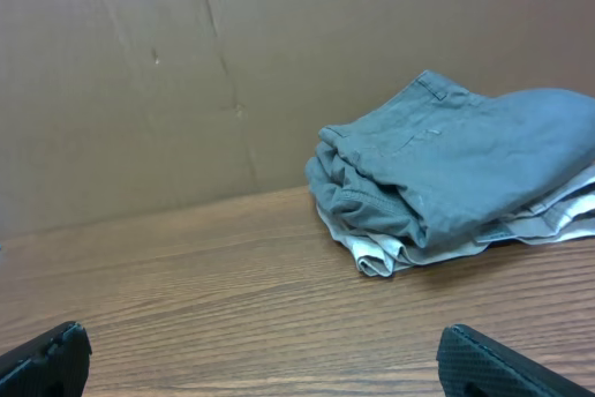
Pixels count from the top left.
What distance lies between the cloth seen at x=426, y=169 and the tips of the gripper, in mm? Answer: 338
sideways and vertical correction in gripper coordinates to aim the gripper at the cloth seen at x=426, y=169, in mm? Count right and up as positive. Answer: [164, -52]
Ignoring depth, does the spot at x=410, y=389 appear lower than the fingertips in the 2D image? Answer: yes
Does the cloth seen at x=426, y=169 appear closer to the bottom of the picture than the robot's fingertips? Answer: no
